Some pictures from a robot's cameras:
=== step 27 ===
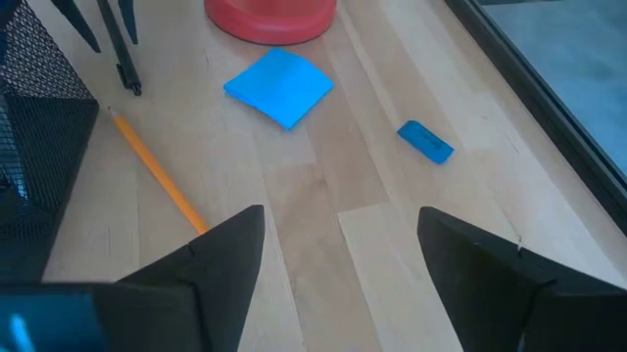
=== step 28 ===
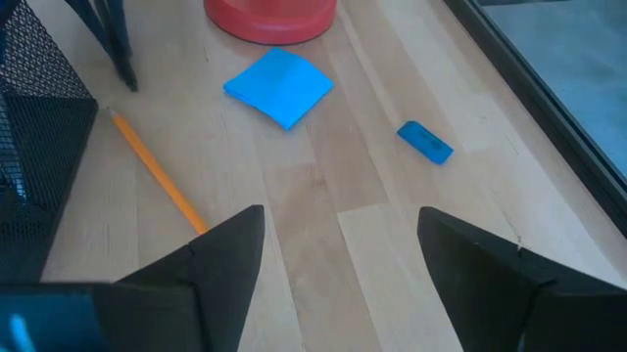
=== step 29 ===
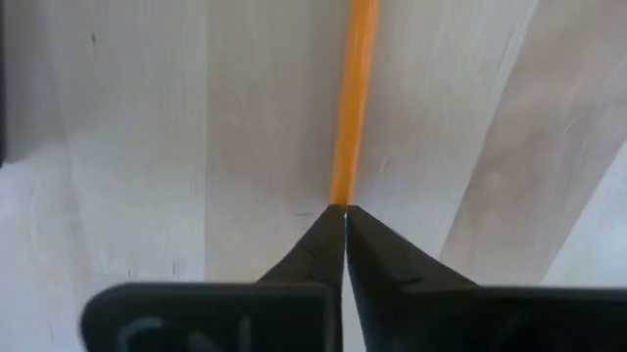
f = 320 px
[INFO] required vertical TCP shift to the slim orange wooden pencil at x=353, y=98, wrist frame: Up 0.04 m.
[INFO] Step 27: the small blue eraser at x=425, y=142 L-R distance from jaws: Right 0.09 m.
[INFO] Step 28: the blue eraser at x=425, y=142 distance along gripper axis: 0.19 m.
